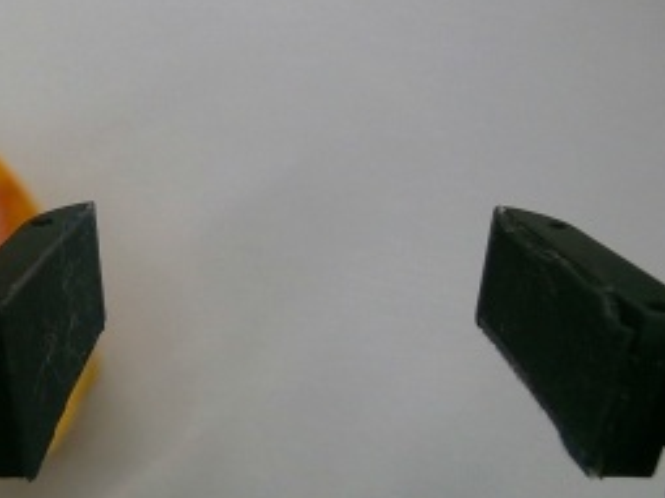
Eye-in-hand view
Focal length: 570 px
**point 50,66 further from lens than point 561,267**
Yes.

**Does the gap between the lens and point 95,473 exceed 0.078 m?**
Yes.

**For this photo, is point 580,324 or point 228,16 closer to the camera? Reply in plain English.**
Checking point 580,324 against point 228,16, the one with less depth is point 580,324.

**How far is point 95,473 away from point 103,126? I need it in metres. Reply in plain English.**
The 3D distance between point 95,473 and point 103,126 comes to 0.144 m.

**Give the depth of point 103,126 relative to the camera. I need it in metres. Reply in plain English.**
Point 103,126 has a depth from the camera of 0.238 m.

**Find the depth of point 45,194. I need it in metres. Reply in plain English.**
The z-distance from the camera to point 45,194 is 0.219 m.

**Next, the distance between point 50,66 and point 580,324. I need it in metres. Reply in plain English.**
The distance separating point 50,66 and point 580,324 is roughly 0.248 m.

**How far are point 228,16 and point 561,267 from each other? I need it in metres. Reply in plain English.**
The 3D distance between point 228,16 and point 561,267 comes to 0.242 m.

